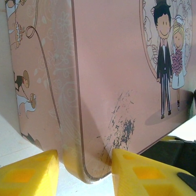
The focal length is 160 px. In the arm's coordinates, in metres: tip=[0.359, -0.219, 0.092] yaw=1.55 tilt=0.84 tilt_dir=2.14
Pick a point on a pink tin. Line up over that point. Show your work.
Pink tin: pixel (113, 81)
Going straight down, the gripper lands at: (83, 157)
Gap right in the image ≈ 0.011 m
Gap up in the image ≈ 0.044 m
Image right, in the arm's axes = (cos(yaw), sin(yaw)) = (cos(1.55), sin(1.55)) = (0.021, 1.000)
Image up, in the arm's axes = (-sin(yaw), cos(yaw)) = (-1.000, 0.021)
Move = gap right * image right + gap up * image up = 0.011 * (0.021, 1.000) + 0.044 * (-1.000, 0.021) = (-0.044, 0.012) m
New position = tip + move = (0.359, -0.219) + (-0.044, 0.012) = (0.315, -0.207) m
Length of the move = sqrt((-0.044)^2 + 0.012^2) = 0.046 m
Lined up before the move (within 0.02 m)? 0.046 >= 0.02, so no
